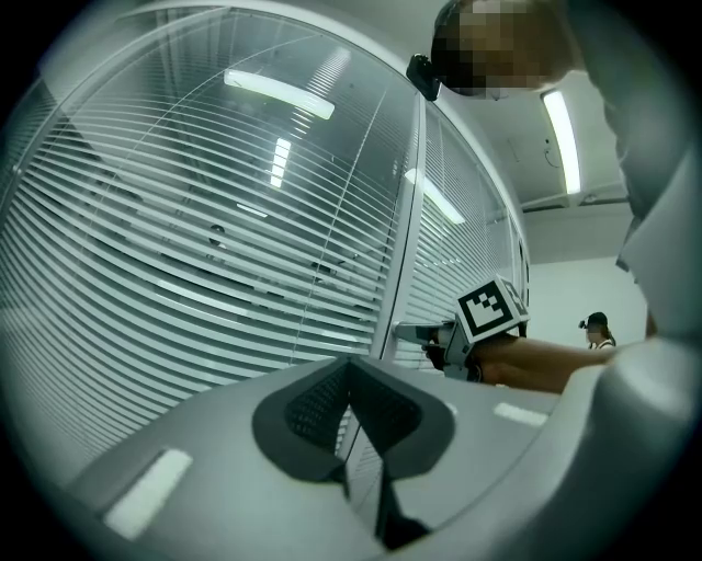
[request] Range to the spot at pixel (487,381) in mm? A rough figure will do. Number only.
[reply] 163
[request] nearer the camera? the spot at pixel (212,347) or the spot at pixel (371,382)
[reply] spot at pixel (371,382)
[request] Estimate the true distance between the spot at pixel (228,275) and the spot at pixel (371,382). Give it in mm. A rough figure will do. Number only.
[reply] 237
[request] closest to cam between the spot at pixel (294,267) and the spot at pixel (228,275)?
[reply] spot at pixel (228,275)
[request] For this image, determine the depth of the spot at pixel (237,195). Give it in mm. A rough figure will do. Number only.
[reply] 219
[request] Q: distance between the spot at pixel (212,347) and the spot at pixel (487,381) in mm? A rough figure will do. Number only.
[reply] 382
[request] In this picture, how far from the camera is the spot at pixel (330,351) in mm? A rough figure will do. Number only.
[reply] 280
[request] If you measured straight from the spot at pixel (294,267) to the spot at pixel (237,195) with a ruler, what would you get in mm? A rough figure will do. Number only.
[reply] 154
